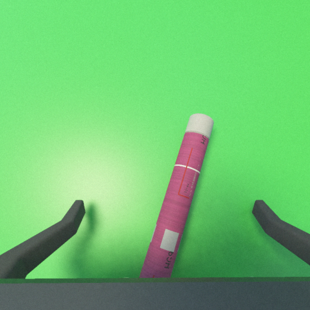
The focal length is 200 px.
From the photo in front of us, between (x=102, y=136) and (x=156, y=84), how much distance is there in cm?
5.4

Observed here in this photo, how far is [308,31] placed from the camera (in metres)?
0.155

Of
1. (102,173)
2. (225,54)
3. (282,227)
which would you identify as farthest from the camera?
(225,54)

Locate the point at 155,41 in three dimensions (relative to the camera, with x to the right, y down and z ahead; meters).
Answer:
(0.000, -0.088, 0.153)

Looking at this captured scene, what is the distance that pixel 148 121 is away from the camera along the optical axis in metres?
0.137

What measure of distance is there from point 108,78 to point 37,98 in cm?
5.2

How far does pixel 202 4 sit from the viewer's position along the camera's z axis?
0.161 meters

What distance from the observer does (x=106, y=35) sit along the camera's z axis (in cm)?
15.4

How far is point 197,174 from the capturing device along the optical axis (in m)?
0.114

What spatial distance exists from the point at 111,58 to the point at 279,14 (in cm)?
13.9

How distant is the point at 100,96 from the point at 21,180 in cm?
7.5

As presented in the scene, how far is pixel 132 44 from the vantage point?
0.152m

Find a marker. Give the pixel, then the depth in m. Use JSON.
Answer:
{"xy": [177, 199], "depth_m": 0.108}

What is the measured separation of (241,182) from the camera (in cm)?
12.6

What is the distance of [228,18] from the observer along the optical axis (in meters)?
0.158

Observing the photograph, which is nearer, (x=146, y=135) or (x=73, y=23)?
(x=146, y=135)

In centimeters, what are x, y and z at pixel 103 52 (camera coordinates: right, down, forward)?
(-3.9, -7.8, 15.0)
